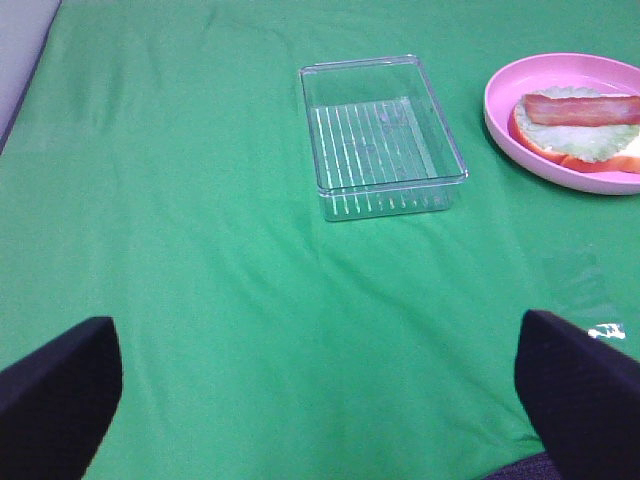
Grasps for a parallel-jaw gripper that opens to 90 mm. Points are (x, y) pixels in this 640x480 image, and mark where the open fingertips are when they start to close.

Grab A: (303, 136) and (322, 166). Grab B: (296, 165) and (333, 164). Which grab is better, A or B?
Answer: B

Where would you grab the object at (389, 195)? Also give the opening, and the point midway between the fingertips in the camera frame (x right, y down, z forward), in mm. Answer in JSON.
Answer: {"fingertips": [[405, 124], [454, 120]], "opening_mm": 52, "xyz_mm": [117, -101, 520]}

